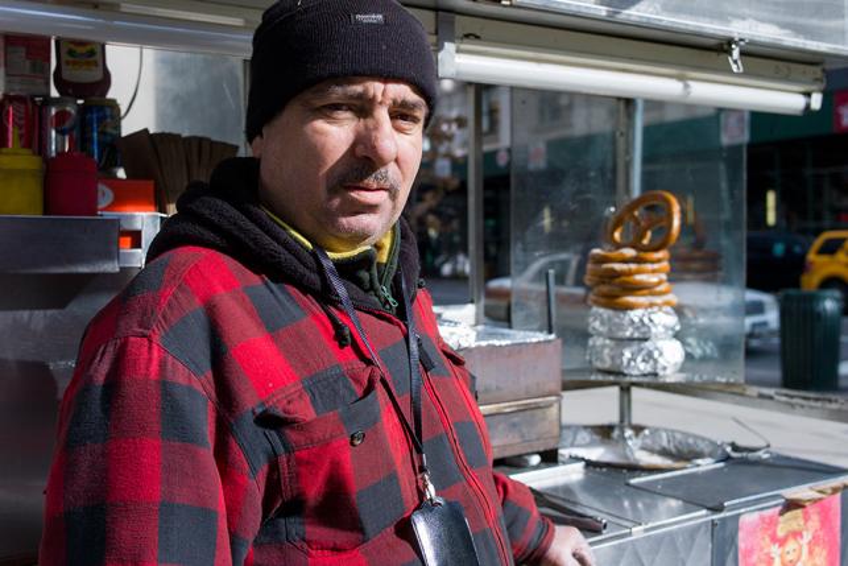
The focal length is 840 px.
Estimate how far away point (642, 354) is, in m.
3.014
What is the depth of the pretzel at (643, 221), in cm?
307.4
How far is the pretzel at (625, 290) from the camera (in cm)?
298.2
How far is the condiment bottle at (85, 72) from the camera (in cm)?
229.9
